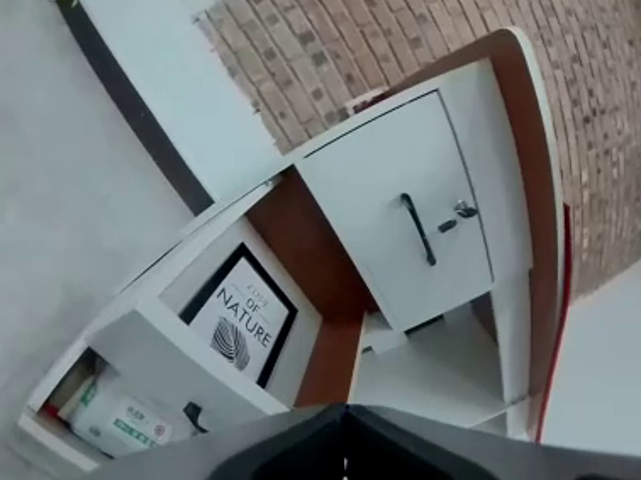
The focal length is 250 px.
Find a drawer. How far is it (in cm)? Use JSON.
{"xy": [389, 185], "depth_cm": 29.6}
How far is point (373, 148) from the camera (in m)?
0.272
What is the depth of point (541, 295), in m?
0.378
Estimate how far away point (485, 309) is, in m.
0.771
